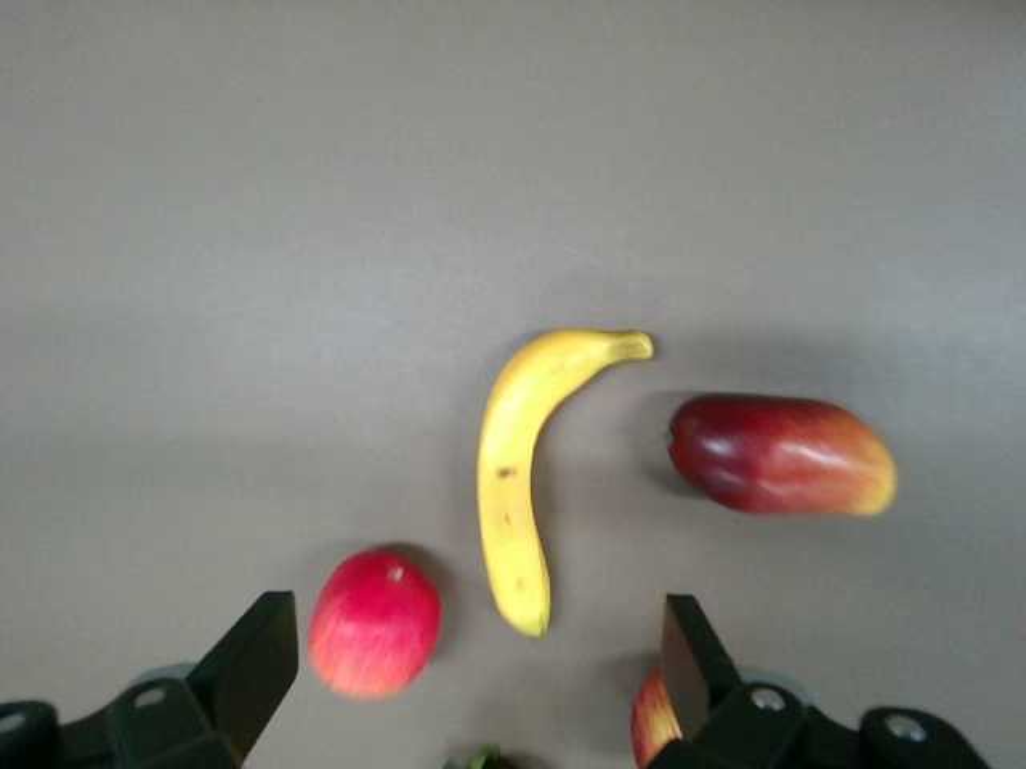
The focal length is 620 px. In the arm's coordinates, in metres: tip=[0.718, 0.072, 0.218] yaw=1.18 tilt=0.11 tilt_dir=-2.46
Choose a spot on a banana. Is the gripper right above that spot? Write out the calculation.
Banana: pixel (523, 481)
Spot straight below the gripper: (533, 486)
Error right in the image ≈ -0.005 m
Error up in the image ≈ 0.004 m
Image right, in the arm's axes = (cos(yaw), sin(yaw)) = (cos(1.18), sin(1.18)) = (0.381, 0.925)
Image up, in the arm's axes = (-sin(yaw), cos(yaw)) = (-0.925, 0.381)
Move = error right × image right + error up × image up = -0.005 × (0.381, 0.925) + 0.004 × (-0.925, 0.381) = (-0.006, -0.003) m
Target = tip + move = (0.718, 0.072) + (-0.006, -0.003) = (0.712, 0.069) m
Distance to move = √((-0.006)² + (-0.003)²) = 0.007 m
Lined up (within 0.02 m)? 0.007 < 0.02, so yes
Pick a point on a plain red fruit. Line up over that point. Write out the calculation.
Plain red fruit: pixel (372, 624)
Spot straight below the gripper: (533, 486)
Error right in the image ≈ -0.088 m
Error up in the image ≈ -0.070 m
Image right, in the arm's axes = (cos(yaw), sin(yaw)) = (cos(1.18), sin(1.18)) = (0.381, 0.925)
Image up, in the arm's axes = (-sin(yaw), cos(yaw)) = (-0.925, 0.381)
Move = error right × image right + error up × image up = -0.088 × (0.381, 0.925) + (-0.070) × (-0.925, 0.381) = (0.031, -0.108) m
Target = tip + move = (0.718, 0.072) + (0.031, -0.108) = (0.749, -0.036) m
Distance to move = √(0.031² + (-0.108)²) = 0.112 m
Lined up to begin with (within 0.02 m)? 0.112 ≥ 0.02, so no
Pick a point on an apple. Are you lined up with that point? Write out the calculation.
Apple: pixel (646, 724)
Spot straight below the gripper: (533, 486)
Error right in the image ≈ 0.062 m
Error up in the image ≈ -0.135 m
Image right, in the arm's axes = (cos(yaw), sin(yaw)) = (cos(1.18), sin(1.18)) = (0.381, 0.925)
Image up, in the arm's axes = (-sin(yaw), cos(yaw)) = (-0.925, 0.381)
Move = error right × image right + error up × image up = 0.062 × (0.381, 0.925) + (-0.135) × (-0.925, 0.381) = (0.148, 0.006) m
Target = tip + move = (0.718, 0.072) + (0.148, 0.006) = (0.866, 0.078) m
Distance to move = √(0.148² + 0.006²) = 0.148 m
Lined up (within 0.02 m)? 0.148 ≥ 0.02, so no
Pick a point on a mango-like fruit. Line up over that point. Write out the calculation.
Mango-like fruit: pixel (779, 454)
Spot straight below the gripper: (533, 486)
Error right in the image ≈ 0.128 m
Error up in the image ≈ 0.022 m
Image right, in the arm's axes = (cos(yaw), sin(yaw)) = (cos(1.18), sin(1.18)) = (0.381, 0.925)
Image up, in the arm's axes = (-sin(yaw), cos(yaw)) = (-0.925, 0.381)
Move = error right × image right + error up × image up = 0.128 × (0.381, 0.925) + 0.022 × (-0.925, 0.381) = (0.028, 0.127) m
Target = tip + move = (0.718, 0.072) + (0.028, 0.127) = (0.746, 0.199) m
Distance to move = √(0.028² + 0.127²) = 0.130 m
Lined up to begin with (within 0.02 m)? 0.130 ≥ 0.02, so no
